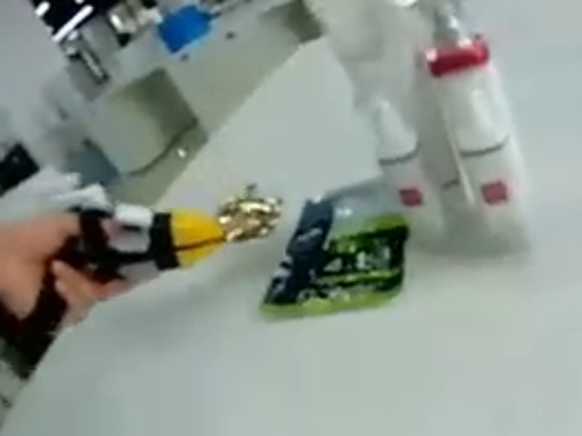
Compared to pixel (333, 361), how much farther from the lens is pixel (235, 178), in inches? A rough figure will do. 13
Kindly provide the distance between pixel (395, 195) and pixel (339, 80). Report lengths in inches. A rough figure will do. 18
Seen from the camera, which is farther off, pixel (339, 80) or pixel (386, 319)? pixel (339, 80)
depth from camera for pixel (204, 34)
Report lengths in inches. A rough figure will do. 112
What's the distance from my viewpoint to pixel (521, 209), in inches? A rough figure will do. 10
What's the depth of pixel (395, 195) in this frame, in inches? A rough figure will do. 12
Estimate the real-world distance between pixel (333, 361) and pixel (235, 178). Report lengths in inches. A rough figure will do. 14
